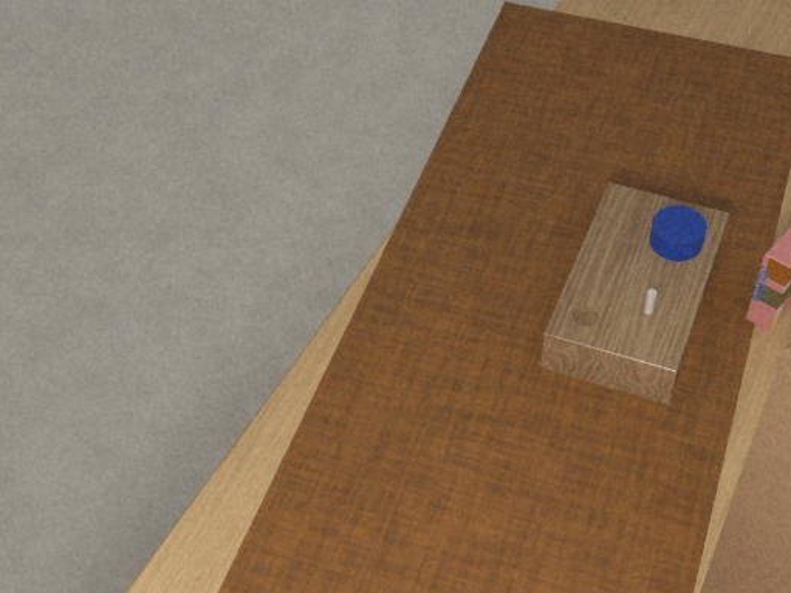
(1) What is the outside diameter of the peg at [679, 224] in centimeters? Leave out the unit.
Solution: 3.1
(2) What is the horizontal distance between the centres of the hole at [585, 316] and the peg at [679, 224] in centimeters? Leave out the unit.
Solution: 7.8
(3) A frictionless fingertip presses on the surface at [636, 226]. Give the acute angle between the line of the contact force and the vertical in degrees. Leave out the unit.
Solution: 0
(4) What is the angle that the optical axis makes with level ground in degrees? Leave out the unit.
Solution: 49
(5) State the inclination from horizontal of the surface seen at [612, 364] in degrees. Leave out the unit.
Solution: 90
